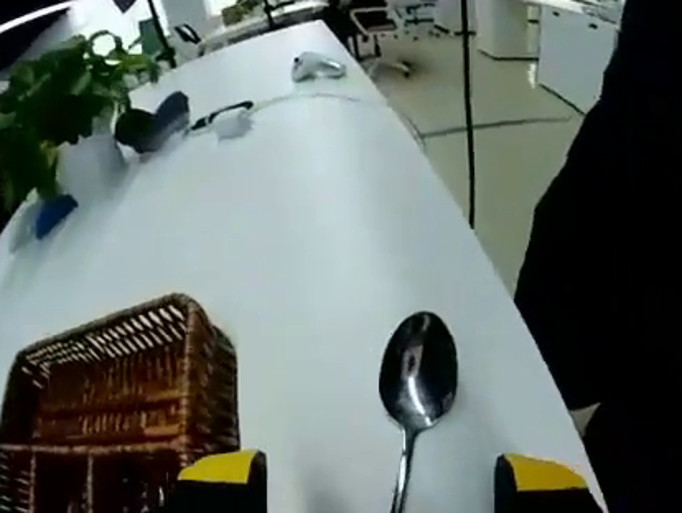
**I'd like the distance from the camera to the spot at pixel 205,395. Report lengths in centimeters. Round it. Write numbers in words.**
Seventeen centimetres.

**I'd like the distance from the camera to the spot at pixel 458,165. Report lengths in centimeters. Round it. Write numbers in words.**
One hundred fifty-three centimetres.

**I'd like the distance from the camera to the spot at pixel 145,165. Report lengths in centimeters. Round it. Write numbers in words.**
Fifty-three centimetres.

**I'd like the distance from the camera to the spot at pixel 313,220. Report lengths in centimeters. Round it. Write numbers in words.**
Thirty-one centimetres.

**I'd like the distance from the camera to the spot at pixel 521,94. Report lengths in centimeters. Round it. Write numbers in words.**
One hundred ninety-nine centimetres.

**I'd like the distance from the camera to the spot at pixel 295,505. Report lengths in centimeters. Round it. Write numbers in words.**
Fifteen centimetres.

